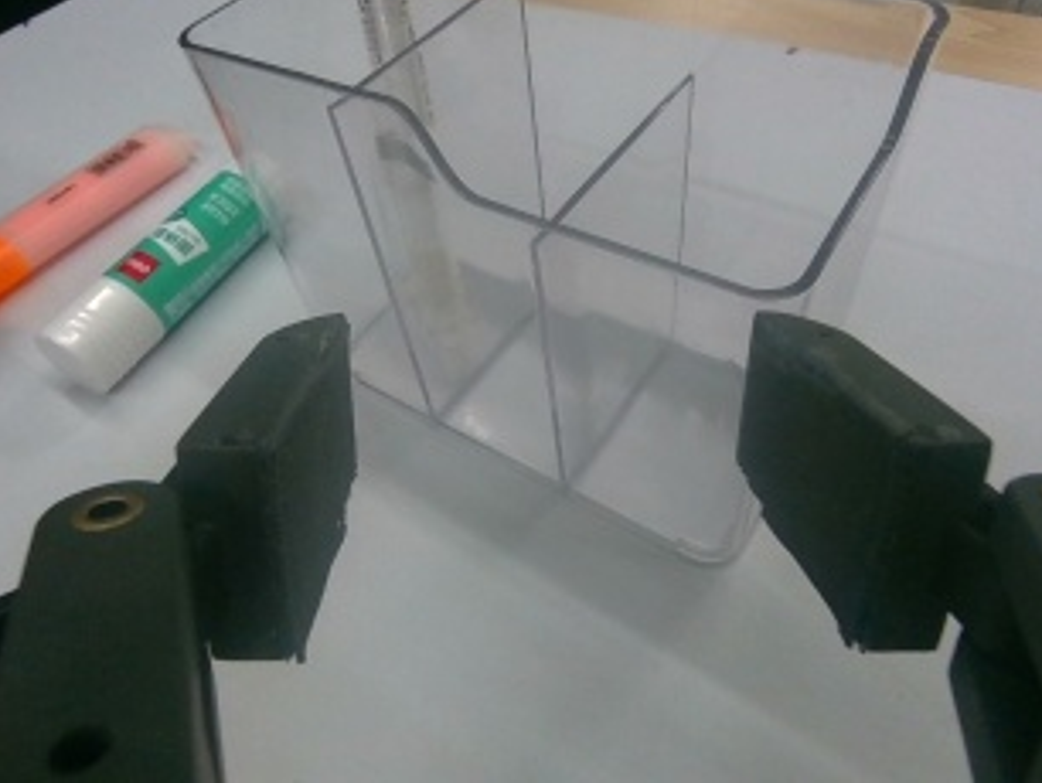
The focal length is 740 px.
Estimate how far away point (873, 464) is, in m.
0.08
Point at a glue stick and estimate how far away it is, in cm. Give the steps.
Pixel: (178, 263)
Endpoints: (132, 248), (189, 307)
Size in the image = √((189 − 132)² + (307 − 248)²) = 82 px
True size ≈ 2.4 cm
Distance = focal length × true size ÷ size in the image = 740 × 2.4 ÷ 82 = 21.7 cm
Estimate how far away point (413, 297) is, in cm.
16.0
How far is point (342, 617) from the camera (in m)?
0.17
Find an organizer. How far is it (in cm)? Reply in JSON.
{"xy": [580, 151], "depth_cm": 18.3}
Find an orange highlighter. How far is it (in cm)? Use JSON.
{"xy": [39, 229], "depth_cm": 26.5}
